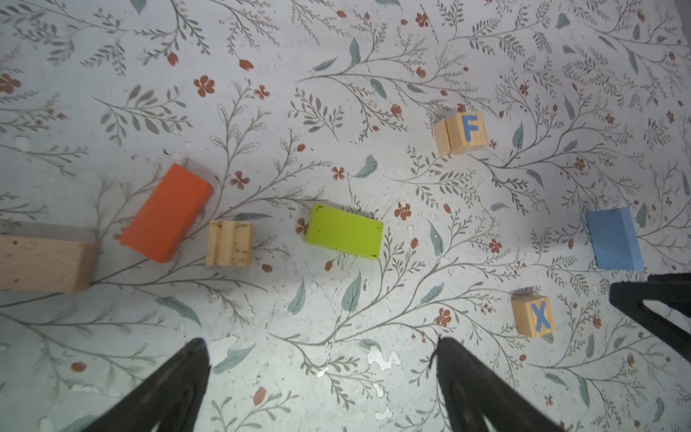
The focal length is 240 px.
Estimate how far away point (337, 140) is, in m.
0.221
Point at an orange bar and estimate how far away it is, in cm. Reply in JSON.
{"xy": [162, 224], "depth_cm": 16.6}
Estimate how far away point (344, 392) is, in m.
0.191
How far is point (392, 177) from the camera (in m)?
0.228
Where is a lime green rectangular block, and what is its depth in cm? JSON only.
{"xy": [342, 231], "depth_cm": 19.4}
